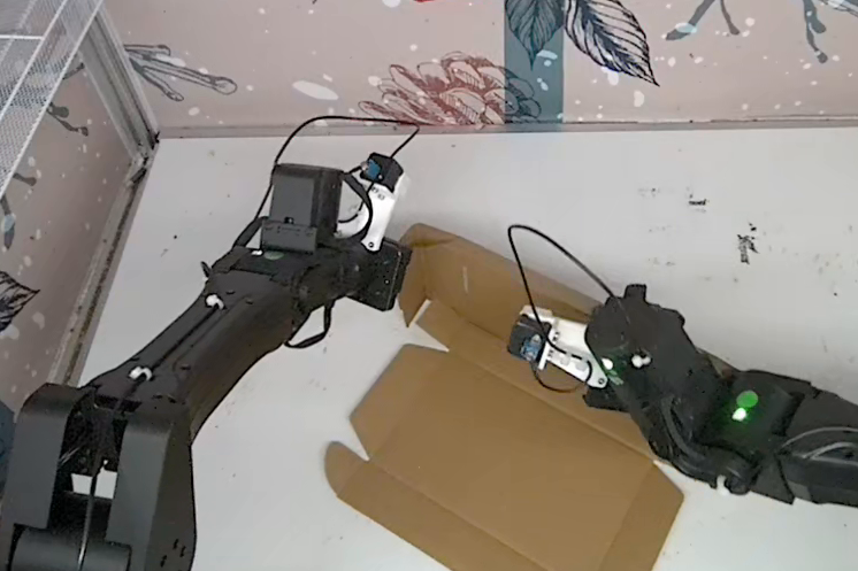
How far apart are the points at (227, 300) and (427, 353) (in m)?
0.411
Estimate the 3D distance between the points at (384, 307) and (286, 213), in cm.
15.5
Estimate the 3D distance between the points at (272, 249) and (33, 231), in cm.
46.5
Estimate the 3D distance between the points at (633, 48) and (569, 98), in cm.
12.0
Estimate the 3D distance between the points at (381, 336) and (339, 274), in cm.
24.9
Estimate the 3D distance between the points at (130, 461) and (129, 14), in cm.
82.4
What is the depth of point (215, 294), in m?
0.603
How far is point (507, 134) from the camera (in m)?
1.267
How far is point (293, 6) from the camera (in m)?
1.121
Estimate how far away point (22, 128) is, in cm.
81.0
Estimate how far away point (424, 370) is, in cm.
97.5
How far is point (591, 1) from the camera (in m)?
1.131
